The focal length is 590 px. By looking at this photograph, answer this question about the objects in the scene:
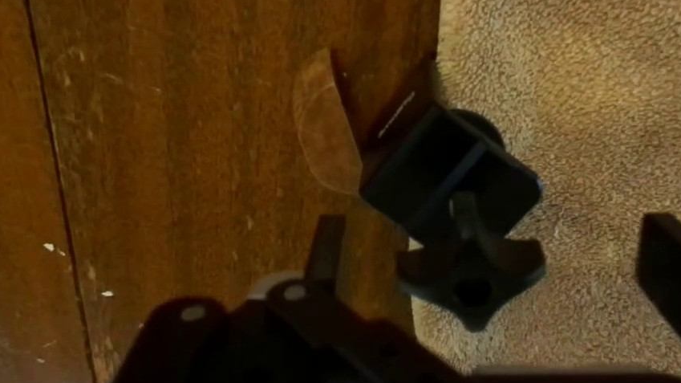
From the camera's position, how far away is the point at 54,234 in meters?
0.316

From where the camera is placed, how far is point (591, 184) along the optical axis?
0.267 meters

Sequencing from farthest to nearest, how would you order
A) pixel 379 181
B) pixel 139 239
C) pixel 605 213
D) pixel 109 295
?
pixel 109 295
pixel 139 239
pixel 605 213
pixel 379 181

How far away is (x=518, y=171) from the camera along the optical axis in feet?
0.654

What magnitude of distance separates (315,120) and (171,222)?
0.106 meters

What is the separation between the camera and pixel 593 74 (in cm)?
24.1

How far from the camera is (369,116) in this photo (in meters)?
0.265

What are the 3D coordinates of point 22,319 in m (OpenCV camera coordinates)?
(-0.176, 0.071, 0.347)

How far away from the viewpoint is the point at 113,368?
360mm

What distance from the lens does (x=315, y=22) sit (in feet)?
0.815

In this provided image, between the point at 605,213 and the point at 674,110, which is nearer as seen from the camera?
the point at 674,110

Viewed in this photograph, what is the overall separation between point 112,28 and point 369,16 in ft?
0.365

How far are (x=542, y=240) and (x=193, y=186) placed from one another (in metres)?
0.173

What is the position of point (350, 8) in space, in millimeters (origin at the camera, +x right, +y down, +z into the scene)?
(4, -77, 244)

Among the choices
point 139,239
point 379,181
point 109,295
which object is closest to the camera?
point 379,181

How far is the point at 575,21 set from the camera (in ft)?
0.760

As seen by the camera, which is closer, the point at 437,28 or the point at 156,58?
the point at 437,28

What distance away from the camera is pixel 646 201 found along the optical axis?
0.268 meters

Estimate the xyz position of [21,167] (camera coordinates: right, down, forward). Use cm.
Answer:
(-15.4, -1.2, 29.9)

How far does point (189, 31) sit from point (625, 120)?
0.194 m

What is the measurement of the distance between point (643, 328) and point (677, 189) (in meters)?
0.084

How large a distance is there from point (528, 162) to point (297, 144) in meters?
0.108

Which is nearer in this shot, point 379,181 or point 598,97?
point 379,181
